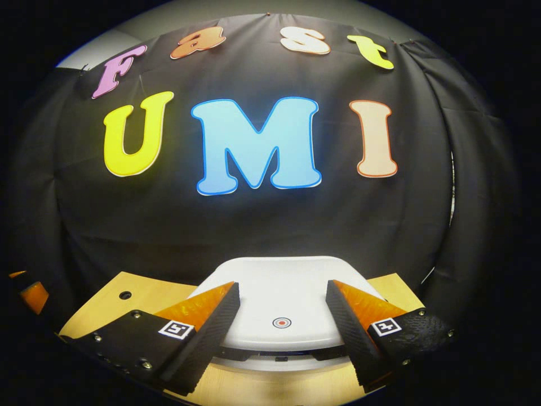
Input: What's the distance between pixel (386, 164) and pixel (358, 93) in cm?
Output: approx. 28.3cm
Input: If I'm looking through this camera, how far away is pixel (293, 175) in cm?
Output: approx. 47.7cm
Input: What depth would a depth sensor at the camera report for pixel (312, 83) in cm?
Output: approx. 42.4cm
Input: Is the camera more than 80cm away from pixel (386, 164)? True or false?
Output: false
